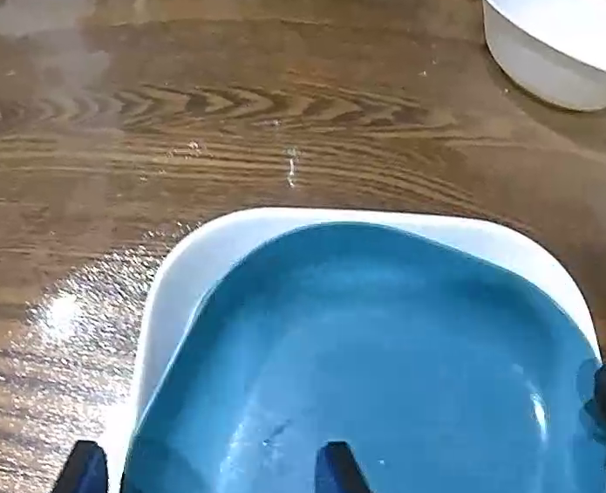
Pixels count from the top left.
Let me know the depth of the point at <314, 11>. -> I'd estimate 31.6 cm.
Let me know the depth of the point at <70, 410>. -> I'd estimate 16.0 cm.
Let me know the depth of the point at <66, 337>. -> I'd estimate 17.6 cm.
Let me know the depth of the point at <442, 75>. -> I'd estimate 28.4 cm.
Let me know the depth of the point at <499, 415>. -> I'd estimate 14.4 cm.
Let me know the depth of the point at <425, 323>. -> I'd estimate 15.6 cm.
